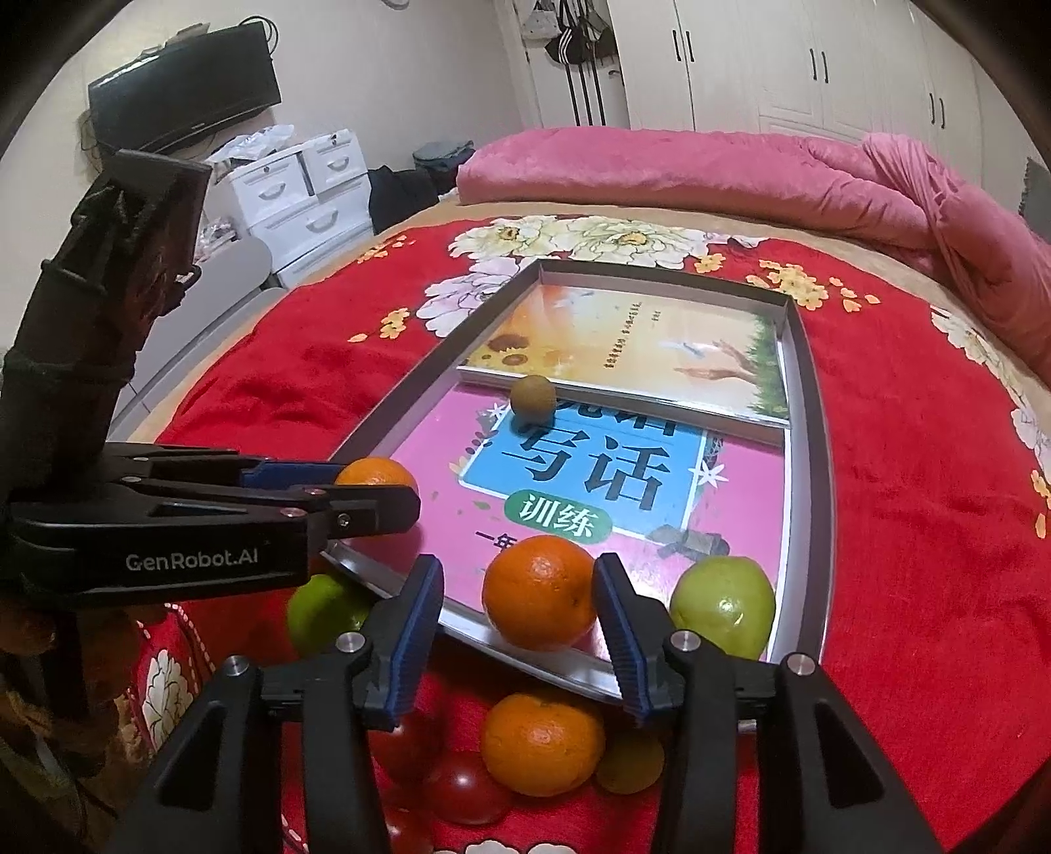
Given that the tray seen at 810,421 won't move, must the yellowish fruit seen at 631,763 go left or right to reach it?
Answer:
right
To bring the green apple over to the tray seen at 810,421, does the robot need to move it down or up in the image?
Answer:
up
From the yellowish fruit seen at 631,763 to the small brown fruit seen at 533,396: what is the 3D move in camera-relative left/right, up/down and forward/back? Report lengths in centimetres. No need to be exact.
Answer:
left: 3 cm, then up: 13 cm, then forward: 11 cm
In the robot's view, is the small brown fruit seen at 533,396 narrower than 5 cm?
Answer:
yes
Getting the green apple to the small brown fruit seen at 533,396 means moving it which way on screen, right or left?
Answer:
left
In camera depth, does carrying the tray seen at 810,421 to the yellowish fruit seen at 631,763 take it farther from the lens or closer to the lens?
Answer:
closer
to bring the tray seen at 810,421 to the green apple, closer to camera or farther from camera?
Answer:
closer
